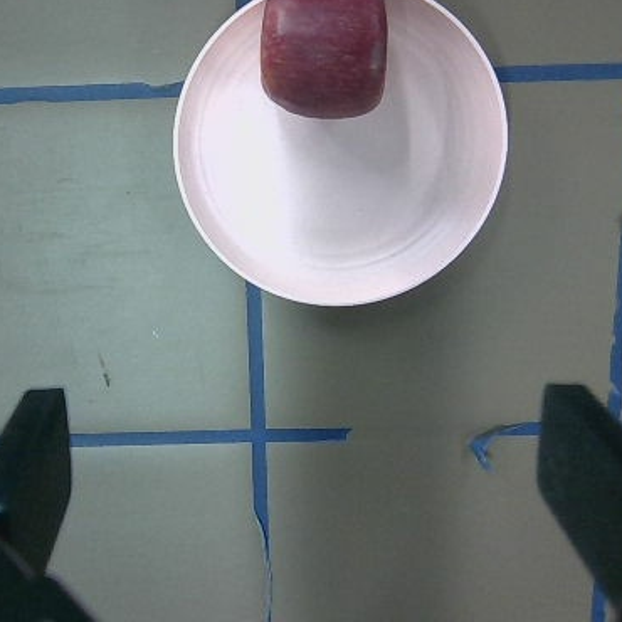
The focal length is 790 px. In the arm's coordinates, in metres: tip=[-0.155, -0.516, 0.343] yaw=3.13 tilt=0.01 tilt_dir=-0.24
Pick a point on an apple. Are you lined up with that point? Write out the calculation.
Apple: at (323, 24)
Spot straight below the gripper: (283, 167)
Offset right in the picture ~ 0.020 m
Offset up in the picture ~ 0.083 m
Picture right, in the arm's axes = (cos(yaw), sin(yaw)) = (cos(3.13), sin(3.13)) = (-1.000, 0.012)
Picture up, in the arm's axes = (-sin(yaw), cos(yaw)) = (-0.012, -1.000)
Move = offset right * picture right + offset up * picture up = 0.020 * (-1.000, 0.012) + 0.083 * (-0.012, -1.000) = (-0.021, -0.083) m
New position = tip + move = (-0.155, -0.516) + (-0.021, -0.083) = (-0.176, -0.599) m
Length of the move = sqrt((-0.021)**2 + (-0.083)**2) = 0.086 m
Lined up (within 0.02 m)? 0.086 >= 0.02, so no
